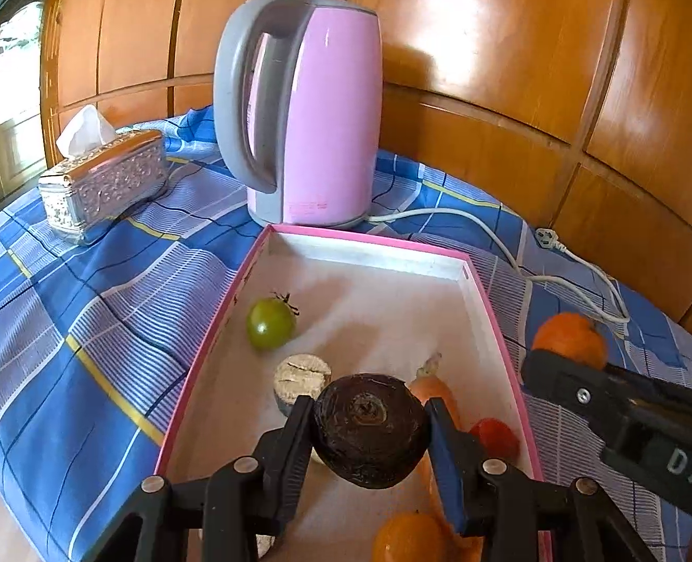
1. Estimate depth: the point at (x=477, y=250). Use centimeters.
31.5 cm
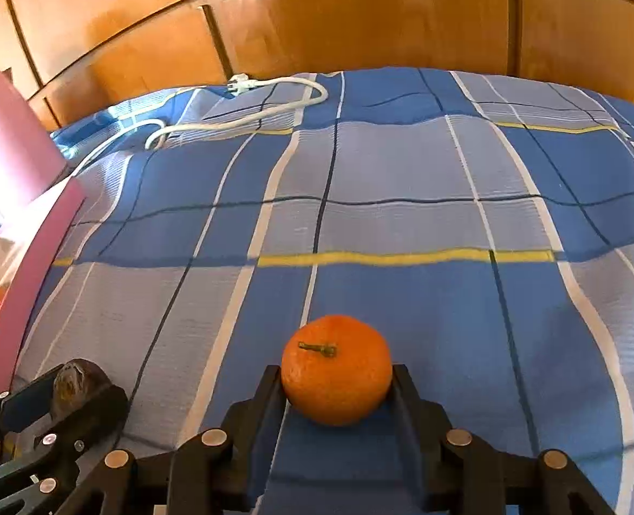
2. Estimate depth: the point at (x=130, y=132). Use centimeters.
40.4 cm
